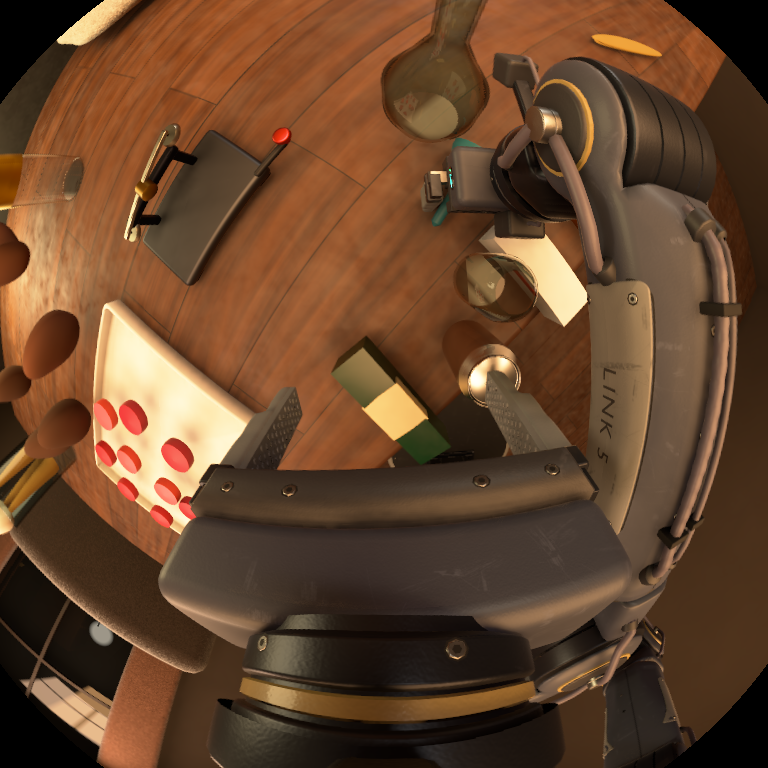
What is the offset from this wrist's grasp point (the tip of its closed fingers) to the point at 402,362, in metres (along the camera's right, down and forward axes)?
(0.019, -0.033, 0.194)

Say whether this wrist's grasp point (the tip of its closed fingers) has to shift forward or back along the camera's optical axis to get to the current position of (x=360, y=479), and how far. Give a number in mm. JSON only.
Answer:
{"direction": "back", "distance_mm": 91}

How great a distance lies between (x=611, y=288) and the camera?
0.073m

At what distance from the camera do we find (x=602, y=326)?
0.084 meters

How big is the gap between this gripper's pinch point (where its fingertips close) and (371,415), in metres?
0.176

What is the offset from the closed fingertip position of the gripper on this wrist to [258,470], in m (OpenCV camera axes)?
(-0.042, 0.020, -0.085)

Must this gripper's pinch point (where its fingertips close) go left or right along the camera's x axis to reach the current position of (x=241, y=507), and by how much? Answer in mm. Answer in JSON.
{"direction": "left", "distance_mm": 42}

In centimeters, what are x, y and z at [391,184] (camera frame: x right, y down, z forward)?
(0.8, -22.1, 26.4)

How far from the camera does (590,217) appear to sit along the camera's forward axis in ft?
0.209

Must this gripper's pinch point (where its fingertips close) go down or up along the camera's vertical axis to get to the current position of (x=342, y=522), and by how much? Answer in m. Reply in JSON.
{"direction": "down", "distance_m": 0.026}

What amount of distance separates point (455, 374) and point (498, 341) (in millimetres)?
51

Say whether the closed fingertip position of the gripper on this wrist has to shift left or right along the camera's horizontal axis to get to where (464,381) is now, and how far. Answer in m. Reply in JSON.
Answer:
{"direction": "right", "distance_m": 0.066}

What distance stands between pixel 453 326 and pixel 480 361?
99 mm

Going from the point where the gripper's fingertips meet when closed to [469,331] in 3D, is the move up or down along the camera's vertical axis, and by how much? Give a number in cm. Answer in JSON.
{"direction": "up", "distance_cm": 5.9}

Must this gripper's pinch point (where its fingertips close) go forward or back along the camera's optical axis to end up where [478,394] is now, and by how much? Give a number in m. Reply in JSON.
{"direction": "forward", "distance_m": 0.080}

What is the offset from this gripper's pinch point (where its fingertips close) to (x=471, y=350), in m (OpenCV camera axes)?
(0.072, -0.035, 0.078)

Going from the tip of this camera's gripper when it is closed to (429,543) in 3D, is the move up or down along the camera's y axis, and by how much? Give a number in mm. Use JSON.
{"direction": "down", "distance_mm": 27}

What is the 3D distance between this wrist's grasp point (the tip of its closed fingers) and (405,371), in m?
0.202

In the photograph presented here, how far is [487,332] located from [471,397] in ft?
0.252

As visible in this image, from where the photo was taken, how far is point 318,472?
3.01 inches
